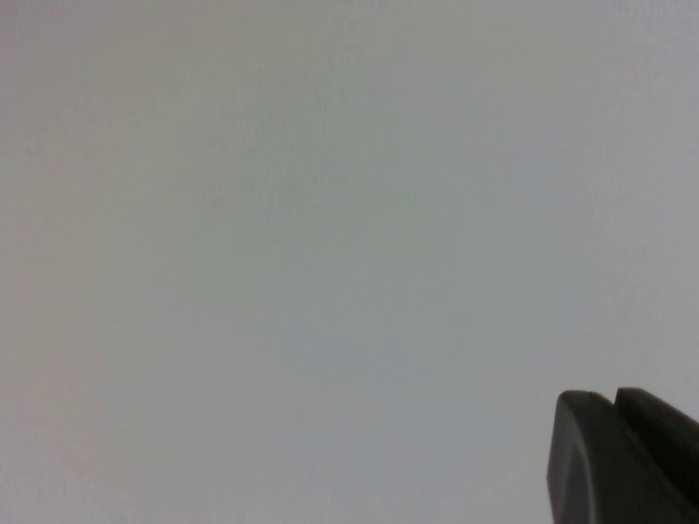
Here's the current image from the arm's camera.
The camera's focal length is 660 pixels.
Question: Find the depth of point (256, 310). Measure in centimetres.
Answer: 49.4 cm, roughly.

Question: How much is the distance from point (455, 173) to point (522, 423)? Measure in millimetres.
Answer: My estimate is 194 mm.

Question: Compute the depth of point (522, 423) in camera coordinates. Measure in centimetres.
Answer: 50.2 cm, roughly.

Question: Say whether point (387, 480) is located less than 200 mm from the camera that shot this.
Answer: No

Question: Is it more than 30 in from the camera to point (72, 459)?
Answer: No

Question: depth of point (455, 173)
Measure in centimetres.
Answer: Maybe 48.7 cm.

